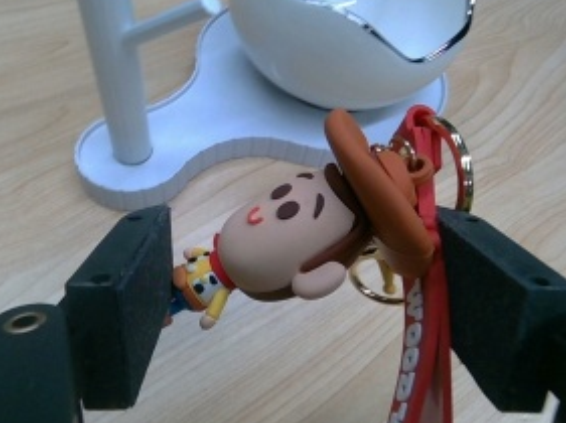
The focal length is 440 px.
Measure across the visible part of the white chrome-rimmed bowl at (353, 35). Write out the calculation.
Real span: about 11.3 cm
Edge pixels: (240, 40), (462, 40)
Span in the image = 462 - 240 = 222 px
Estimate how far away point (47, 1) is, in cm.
32.1
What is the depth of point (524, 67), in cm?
34.0
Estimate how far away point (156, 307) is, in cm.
8.4
